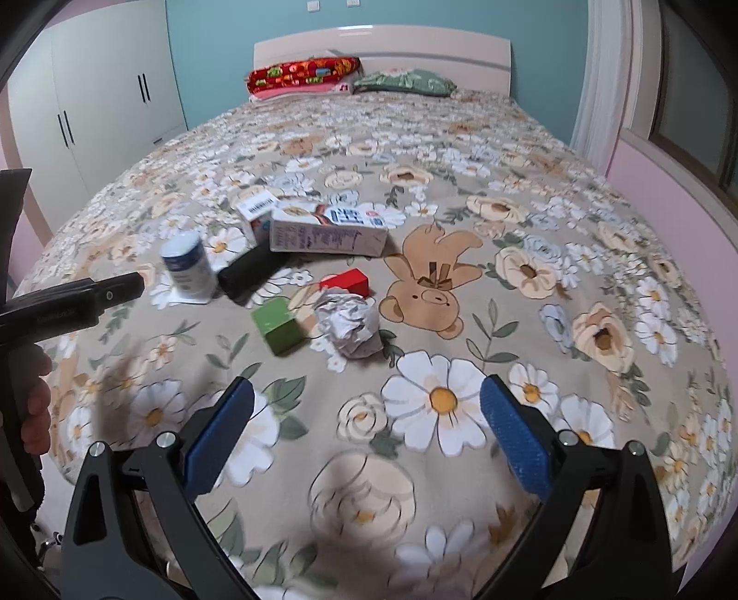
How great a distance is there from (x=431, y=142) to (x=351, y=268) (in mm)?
488

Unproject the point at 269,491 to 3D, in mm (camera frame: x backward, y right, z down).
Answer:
(-141, -60, 118)

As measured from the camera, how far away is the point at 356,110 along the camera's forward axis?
90.3 centimetres

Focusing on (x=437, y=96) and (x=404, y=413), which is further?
(x=437, y=96)

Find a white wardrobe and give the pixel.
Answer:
(92, 102)

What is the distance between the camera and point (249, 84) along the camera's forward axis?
1219 mm

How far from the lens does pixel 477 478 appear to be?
145 mm

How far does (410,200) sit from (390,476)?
0.35 m

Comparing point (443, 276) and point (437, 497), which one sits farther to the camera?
point (443, 276)

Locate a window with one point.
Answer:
[683,153]

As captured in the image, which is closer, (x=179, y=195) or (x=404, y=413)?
(x=404, y=413)

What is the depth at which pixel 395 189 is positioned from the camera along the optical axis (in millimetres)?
409

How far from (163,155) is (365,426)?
50.20 inches

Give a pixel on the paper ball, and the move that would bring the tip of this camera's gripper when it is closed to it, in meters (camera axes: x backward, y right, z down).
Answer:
(348, 326), offset (-0.060, -0.012, -0.021)

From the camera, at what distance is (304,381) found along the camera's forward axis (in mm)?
200

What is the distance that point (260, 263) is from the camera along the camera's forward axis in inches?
10.91

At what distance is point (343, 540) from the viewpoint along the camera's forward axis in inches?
4.84

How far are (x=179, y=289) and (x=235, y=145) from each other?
66.2 centimetres

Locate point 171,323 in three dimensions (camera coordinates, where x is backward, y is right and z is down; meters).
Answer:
(-0.249, -0.206, 0.022)

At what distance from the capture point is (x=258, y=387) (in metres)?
0.20
